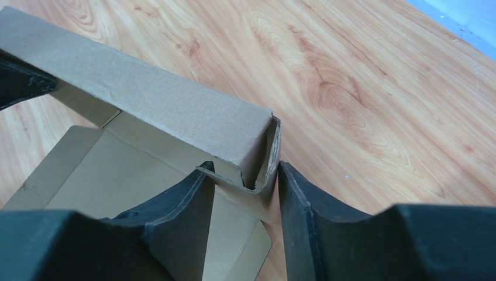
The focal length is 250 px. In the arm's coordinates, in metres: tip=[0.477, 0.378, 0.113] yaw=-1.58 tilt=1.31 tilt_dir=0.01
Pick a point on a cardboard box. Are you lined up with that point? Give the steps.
Cardboard box: pixel (172, 124)
Where the gripper would land, going straight down: (235, 169)
Error right in the picture ~ -0.020 m
Error up in the picture ~ 0.003 m
Picture right, in the arm's axes = (cos(yaw), sin(yaw)) = (cos(-1.58), sin(-1.58)) = (-0.009, -1.000)
Picture up, in the arm's axes = (-sin(yaw), cos(yaw)) = (1.000, -0.009)
Move = error right * picture right + error up * picture up = -0.020 * (-0.009, -1.000) + 0.003 * (1.000, -0.009) = (0.003, 0.020) m
Target = tip + move = (0.477, 0.378) + (0.003, 0.020) = (0.480, 0.398) m
Length of the move = sqrt(0.003**2 + 0.020**2) = 0.02022 m
Lined up (within 0.02 m)? 0.02022 >= 0.02, so no
